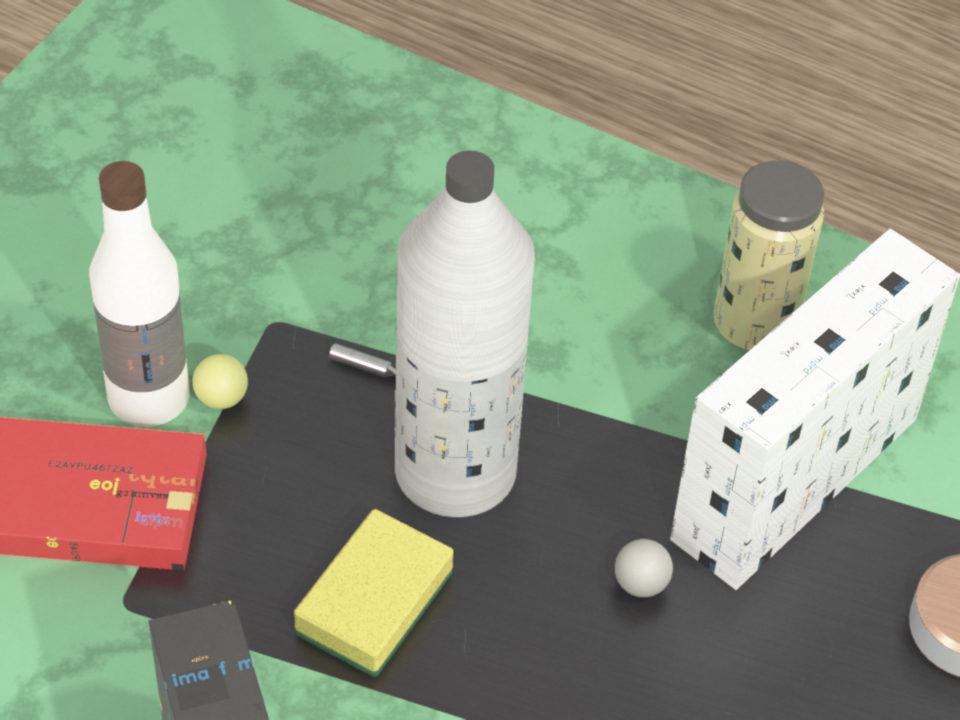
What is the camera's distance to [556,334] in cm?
172.0

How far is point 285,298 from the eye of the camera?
1.73 m

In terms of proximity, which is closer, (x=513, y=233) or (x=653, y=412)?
(x=513, y=233)

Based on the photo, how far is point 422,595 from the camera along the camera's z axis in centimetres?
153.8

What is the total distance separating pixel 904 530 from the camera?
63.68 inches

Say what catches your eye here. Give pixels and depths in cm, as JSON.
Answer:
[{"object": "bottle", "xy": [137, 305], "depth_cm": 154.6}, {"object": "jar", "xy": [768, 250], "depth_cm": 162.3}]

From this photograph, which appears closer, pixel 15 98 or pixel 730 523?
pixel 730 523

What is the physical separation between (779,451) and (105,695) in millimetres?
474

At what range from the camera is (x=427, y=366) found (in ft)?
4.88

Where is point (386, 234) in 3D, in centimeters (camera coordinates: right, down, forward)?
(-7.3, -9.8, 177.8)

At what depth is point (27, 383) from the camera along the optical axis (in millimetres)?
1672

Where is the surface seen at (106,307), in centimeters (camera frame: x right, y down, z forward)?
(-25.6, -3.6, 155.4)

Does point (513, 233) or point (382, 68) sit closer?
point (513, 233)

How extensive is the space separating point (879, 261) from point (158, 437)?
0.52 meters

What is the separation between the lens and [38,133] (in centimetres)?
183.3

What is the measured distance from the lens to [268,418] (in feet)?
5.44

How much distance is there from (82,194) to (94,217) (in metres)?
0.03

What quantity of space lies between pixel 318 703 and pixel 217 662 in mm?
169
